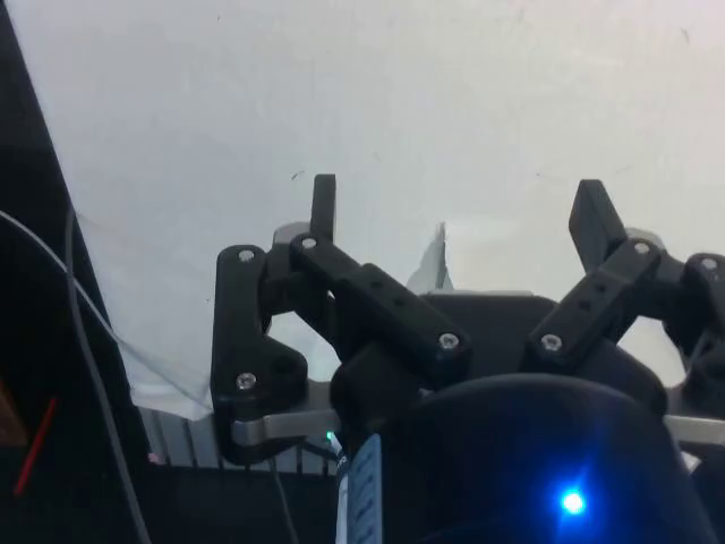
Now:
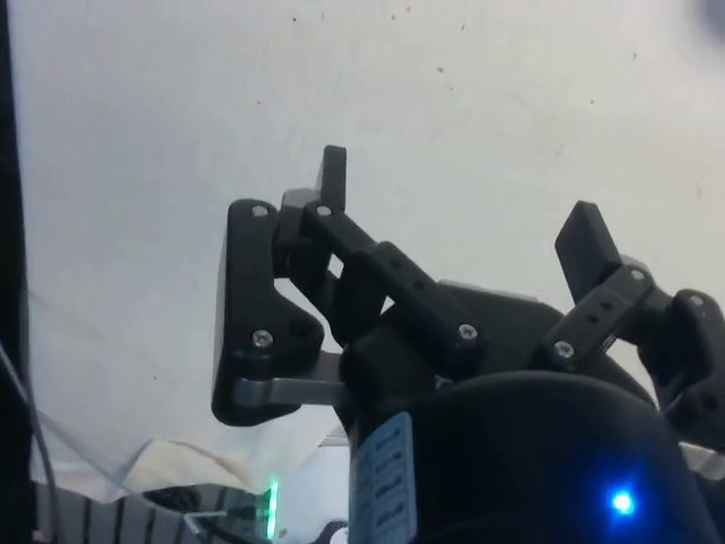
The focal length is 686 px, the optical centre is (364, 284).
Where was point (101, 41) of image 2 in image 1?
out of view
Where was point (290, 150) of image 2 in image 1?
[260, 58]
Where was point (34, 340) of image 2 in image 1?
[99, 274]
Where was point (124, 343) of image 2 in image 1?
[172, 269]
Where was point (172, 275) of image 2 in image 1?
[193, 199]
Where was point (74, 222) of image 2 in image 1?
[99, 159]
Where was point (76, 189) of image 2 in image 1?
[92, 128]
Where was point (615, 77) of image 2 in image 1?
out of view
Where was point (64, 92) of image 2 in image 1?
[57, 39]
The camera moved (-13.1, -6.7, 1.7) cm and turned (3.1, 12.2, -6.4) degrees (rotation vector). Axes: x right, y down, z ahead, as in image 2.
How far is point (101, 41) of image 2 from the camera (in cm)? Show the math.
Match in image 1: out of view, so can't triangulate
Depth ≈ 47.8 cm
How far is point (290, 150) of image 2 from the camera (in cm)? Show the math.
Match in image 1: (260, 58)
Lens distortion: small
Without the rotation = (260, 58) rotated by (-3.1, -12.2, 6.4) degrees = (132, 69)
Shift in x = 132 - 290 = -158 px
Pixels from centre = 132 - 364 = -232 px
Depth = (focal length × move right - pixels from centre × move ahead) / shift = (686 × (-13.1) - (-232) × 1.7) / (-158) = (-8986.6 - (-394.4)) / (-158) = -8592.2 / (-158) = 54.4 cm
